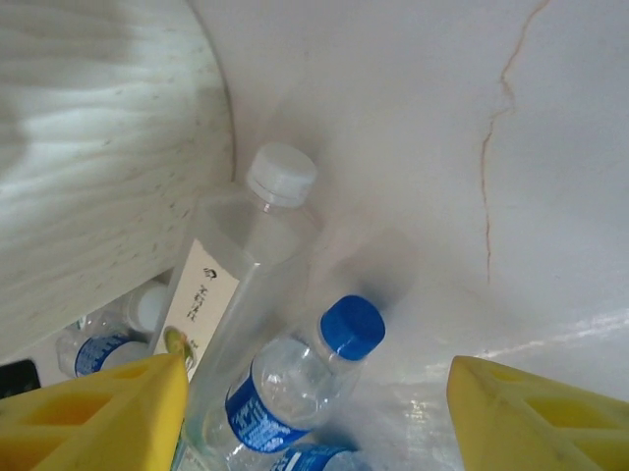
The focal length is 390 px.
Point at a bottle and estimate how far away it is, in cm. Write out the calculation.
Position in the image: (305, 372)
Edges: (256, 354), (322, 423)
Apparent span = √((322 − 256)² + (423 − 354)²) = 95 px
Physical span ≈ 5.3 cm
Distance = focal length × physical span ÷ apparent span = 390 × 5.3 ÷ 95 = 21.8 cm
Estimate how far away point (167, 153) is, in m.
0.193
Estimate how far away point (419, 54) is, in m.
0.159
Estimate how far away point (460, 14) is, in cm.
14.6
